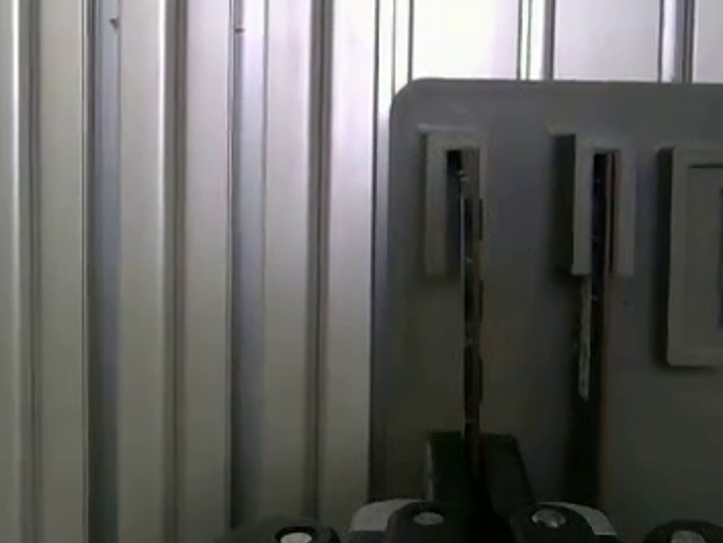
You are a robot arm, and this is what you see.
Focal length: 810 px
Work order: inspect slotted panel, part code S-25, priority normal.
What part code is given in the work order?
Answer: The part code is S-25.
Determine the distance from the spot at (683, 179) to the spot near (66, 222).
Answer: 0.164 m
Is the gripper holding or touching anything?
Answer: The gripper doesn't appear to be holding anything, though its tips are only partly in view, so light contact is hard to rule out.
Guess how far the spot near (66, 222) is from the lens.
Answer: 0.225 m
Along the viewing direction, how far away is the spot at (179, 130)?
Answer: 0.221 m
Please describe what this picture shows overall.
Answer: A dark grey panel with rounded corners and raised frames around its openings fills much of the right side. Behind it and to the left is a pale, ribbed surface that looks metallic, and dark gripper parts show along the bottom edge.
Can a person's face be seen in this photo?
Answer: No, there is no face in view.
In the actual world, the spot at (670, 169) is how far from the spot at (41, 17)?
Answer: 0.173 m
